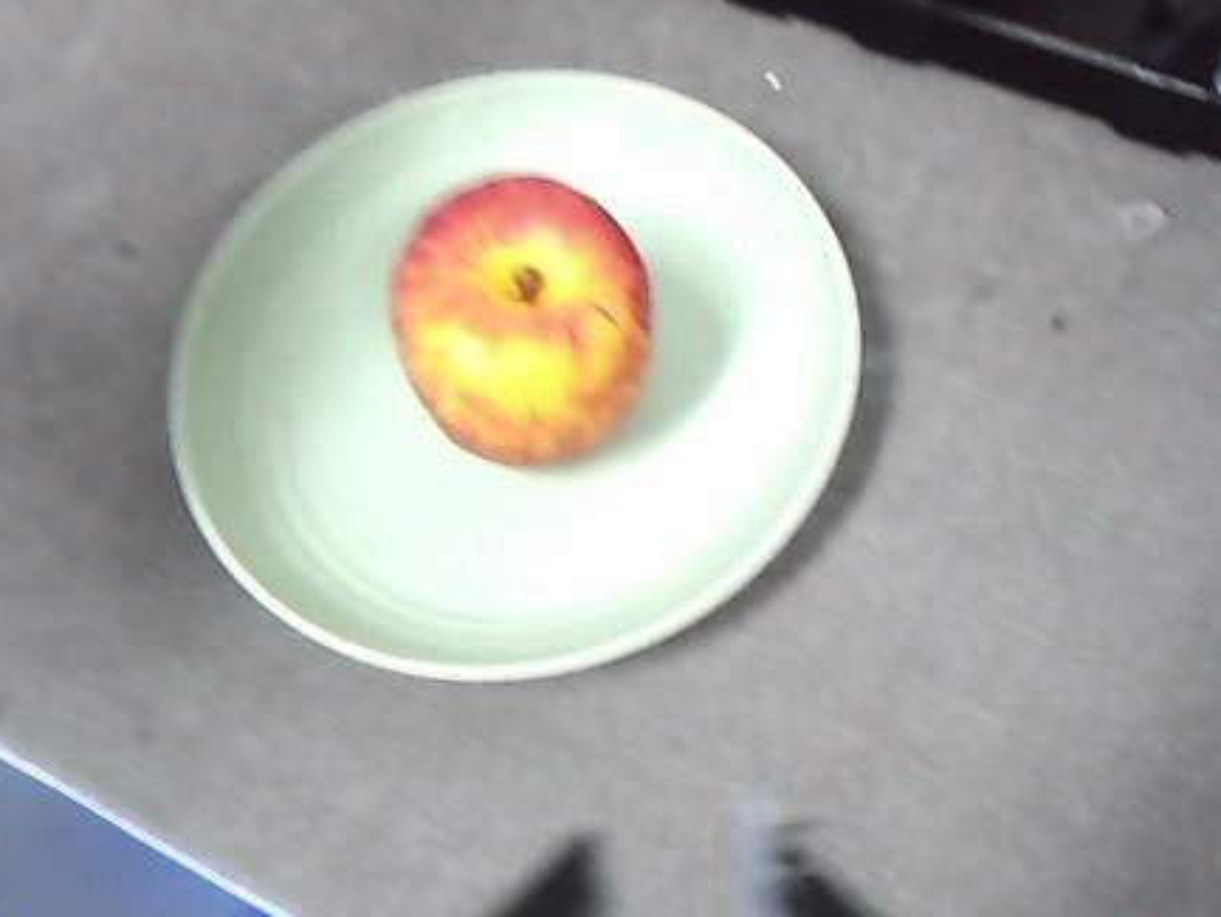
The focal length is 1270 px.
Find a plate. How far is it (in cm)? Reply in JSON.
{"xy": [382, 540], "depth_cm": 37.3}
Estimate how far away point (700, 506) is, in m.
0.372
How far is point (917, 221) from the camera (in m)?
0.400
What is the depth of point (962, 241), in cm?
39.5
